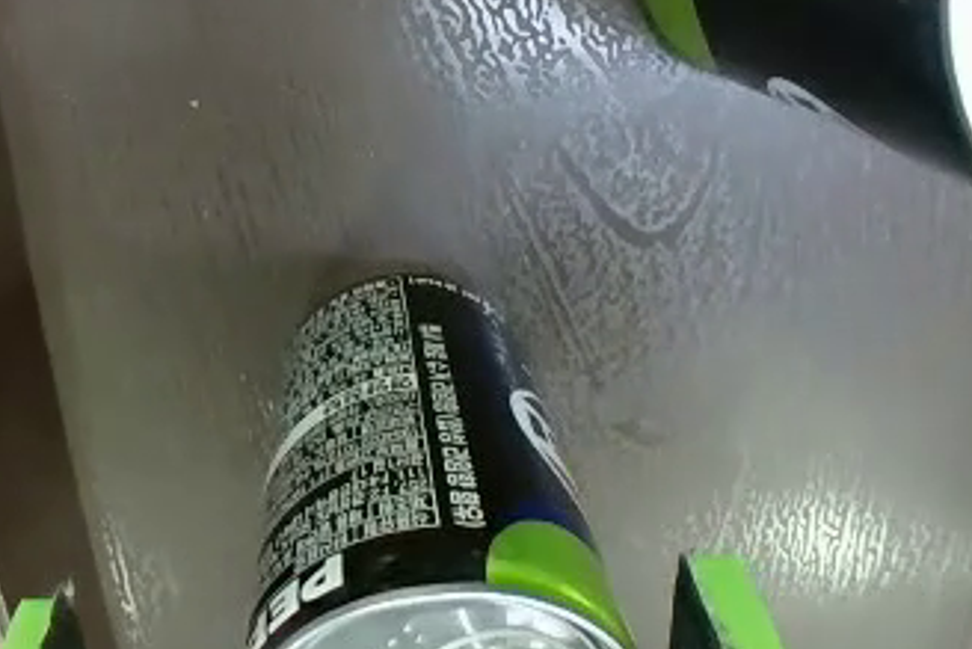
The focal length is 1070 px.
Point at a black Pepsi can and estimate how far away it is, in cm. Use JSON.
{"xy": [416, 588], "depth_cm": 11.7}
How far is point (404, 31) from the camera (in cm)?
21.2
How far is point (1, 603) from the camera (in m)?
0.226
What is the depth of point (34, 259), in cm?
22.6
